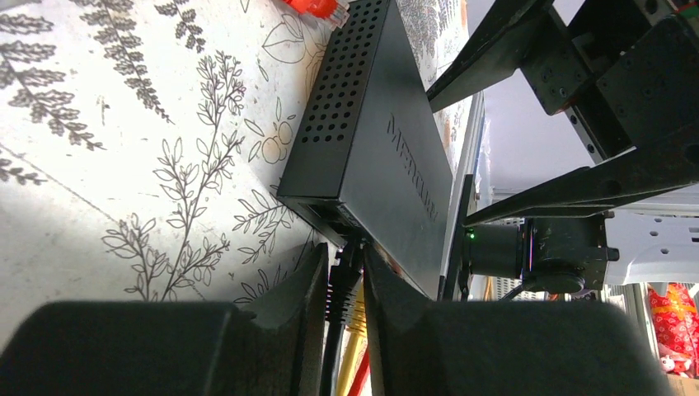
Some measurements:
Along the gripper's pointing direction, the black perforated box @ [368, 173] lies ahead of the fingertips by 1.3 cm.
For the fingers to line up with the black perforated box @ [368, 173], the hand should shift 0.9 cm right.
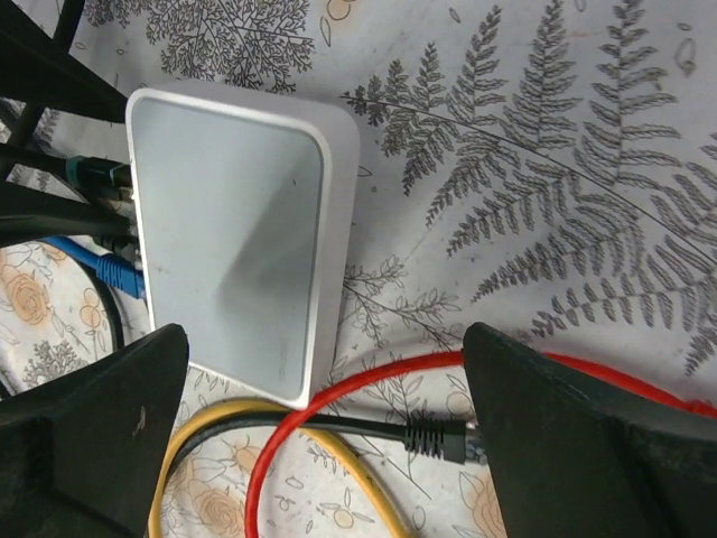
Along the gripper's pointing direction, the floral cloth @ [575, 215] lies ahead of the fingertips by 2.8 cm.
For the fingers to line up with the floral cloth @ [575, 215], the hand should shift 7.7 cm right.
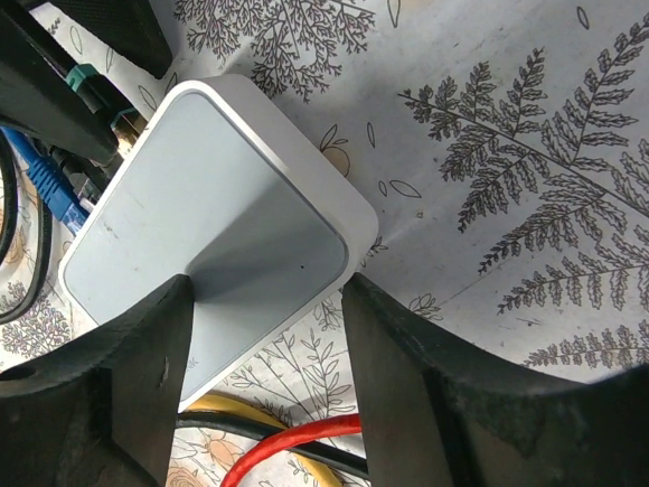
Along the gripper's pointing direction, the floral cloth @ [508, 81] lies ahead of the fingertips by 2.0 cm.
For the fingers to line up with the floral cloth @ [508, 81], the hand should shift 5.9 cm right.
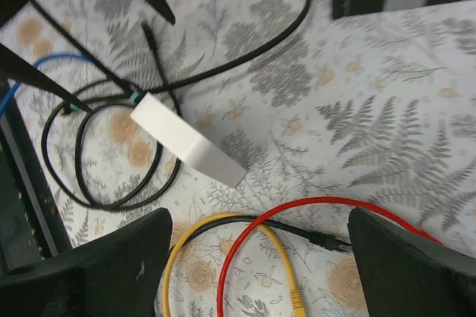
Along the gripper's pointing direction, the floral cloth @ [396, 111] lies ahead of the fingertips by 14.7 cm.
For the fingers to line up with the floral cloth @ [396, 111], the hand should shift 12.5 cm right.
